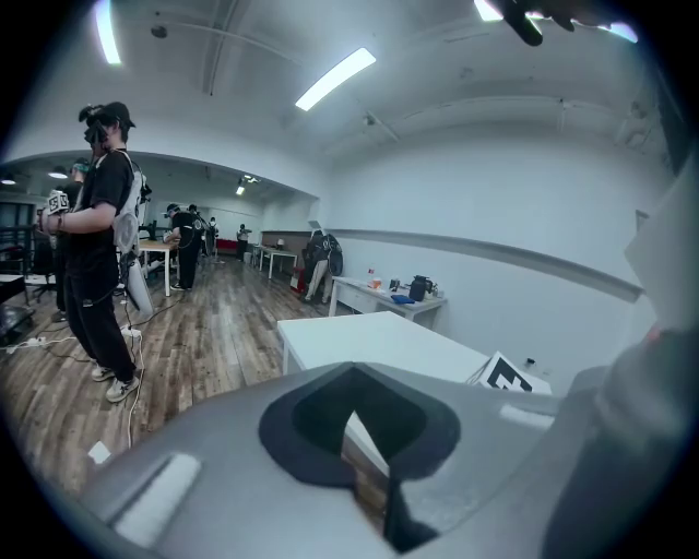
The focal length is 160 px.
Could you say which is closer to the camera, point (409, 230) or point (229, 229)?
point (409, 230)

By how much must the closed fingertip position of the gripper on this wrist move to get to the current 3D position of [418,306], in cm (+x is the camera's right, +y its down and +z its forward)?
(52.5, 16.1, 112.9)

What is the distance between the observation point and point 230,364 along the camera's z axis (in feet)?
3.47

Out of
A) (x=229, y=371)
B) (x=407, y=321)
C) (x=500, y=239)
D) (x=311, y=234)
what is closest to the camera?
(x=407, y=321)

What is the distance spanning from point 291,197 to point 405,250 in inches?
151.57

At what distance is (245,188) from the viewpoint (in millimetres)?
4372

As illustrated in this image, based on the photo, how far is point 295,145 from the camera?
96.98 inches

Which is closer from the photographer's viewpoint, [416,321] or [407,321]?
[407,321]

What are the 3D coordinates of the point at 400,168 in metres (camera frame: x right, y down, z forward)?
(0.681, -1.544, 1.997)

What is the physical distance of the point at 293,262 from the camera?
4298 millimetres

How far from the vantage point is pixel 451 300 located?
1.72m

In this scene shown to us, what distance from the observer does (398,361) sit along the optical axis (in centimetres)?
44.1

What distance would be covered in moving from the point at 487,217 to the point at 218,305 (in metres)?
3.39

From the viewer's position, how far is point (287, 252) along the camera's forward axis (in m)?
4.11

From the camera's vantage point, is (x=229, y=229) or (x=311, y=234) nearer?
(x=311, y=234)

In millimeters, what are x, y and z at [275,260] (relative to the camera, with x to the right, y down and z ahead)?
(-2433, -605, 5013)

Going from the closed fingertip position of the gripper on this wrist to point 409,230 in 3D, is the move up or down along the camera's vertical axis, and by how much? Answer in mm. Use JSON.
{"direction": "up", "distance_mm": 669}

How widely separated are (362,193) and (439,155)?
1.29 m

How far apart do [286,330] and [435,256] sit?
6.110 feet

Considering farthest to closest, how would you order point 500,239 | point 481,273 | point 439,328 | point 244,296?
point 244,296 > point 439,328 > point 481,273 > point 500,239

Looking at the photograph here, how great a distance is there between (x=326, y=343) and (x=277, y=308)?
2142mm

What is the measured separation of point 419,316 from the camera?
1.99 metres

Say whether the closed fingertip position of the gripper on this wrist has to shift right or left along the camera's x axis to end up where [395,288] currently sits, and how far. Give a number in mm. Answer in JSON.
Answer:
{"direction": "right", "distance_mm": 444}

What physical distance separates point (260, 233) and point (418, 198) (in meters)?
5.15

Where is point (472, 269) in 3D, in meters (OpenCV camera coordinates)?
(1.306, -0.109, 1.547)

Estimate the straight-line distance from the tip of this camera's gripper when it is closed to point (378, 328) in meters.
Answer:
0.57

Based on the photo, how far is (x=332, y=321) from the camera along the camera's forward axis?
629 millimetres
